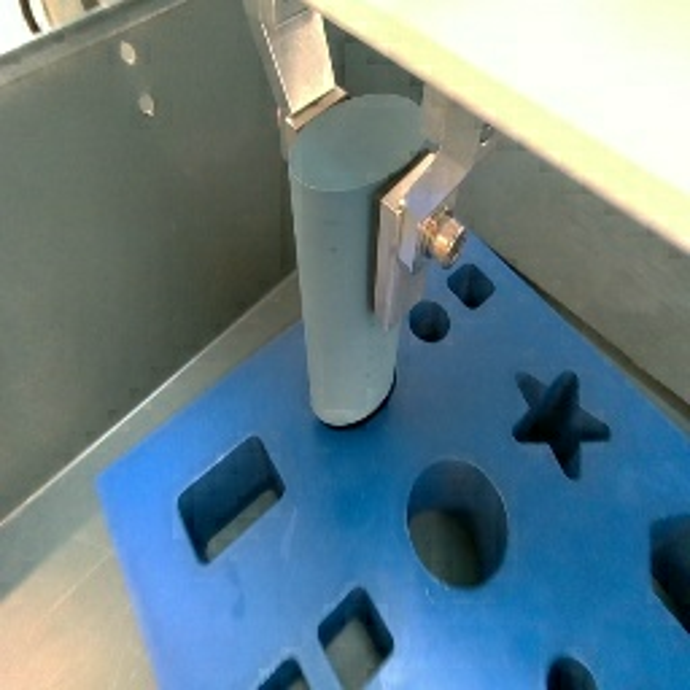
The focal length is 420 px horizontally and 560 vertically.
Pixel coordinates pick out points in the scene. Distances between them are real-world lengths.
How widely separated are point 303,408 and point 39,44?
0.562 ft

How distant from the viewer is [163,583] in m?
0.169

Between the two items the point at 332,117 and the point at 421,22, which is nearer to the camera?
the point at 421,22

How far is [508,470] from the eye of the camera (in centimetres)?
18.9

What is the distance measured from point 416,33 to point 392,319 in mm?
69

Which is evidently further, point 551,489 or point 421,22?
point 551,489

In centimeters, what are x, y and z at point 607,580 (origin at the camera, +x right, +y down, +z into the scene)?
(10.8, 7.1, 16.6)

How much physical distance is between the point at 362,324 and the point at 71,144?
0.539ft

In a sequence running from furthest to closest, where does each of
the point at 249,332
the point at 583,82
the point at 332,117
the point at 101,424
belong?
1. the point at 249,332
2. the point at 101,424
3. the point at 332,117
4. the point at 583,82

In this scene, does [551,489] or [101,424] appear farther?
[101,424]

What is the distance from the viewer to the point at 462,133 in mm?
97

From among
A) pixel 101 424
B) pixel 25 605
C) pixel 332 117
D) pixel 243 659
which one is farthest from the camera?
pixel 101 424

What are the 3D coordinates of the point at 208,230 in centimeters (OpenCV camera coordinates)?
(-8.0, -5.4, 26.2)

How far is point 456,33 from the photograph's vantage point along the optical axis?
7.1 centimetres

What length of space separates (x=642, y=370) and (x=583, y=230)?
0.077 m

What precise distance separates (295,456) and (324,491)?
0.062ft

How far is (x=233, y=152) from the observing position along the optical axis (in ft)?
0.840

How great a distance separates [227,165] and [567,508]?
0.747ft

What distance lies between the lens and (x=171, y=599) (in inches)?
6.54

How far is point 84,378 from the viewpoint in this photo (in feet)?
0.786

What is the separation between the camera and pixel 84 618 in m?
0.209

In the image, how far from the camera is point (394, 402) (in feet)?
0.675

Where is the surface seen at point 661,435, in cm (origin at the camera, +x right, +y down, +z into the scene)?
(15.2, 3.2, 19.5)
